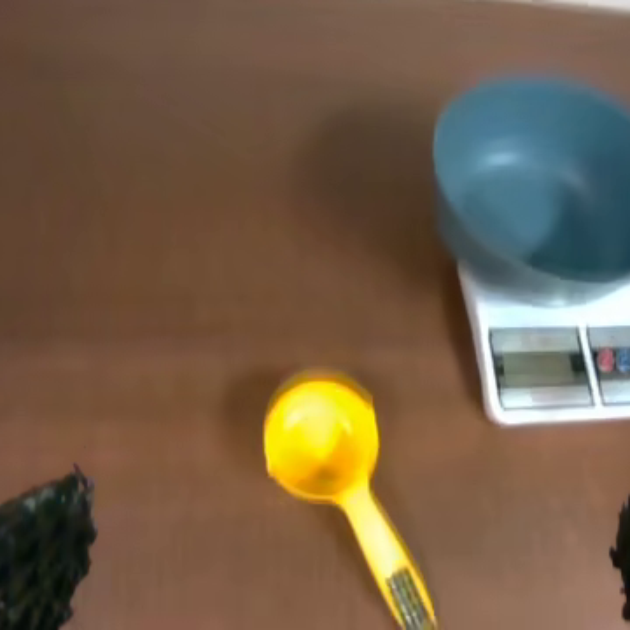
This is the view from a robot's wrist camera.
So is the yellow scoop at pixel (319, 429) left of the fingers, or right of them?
left
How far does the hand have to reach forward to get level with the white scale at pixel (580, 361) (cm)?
26.5 cm
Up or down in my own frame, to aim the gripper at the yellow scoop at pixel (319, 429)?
down
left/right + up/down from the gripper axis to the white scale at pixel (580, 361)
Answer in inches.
5.8 in right / 5.0 in down
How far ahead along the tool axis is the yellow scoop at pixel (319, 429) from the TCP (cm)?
19.8 cm
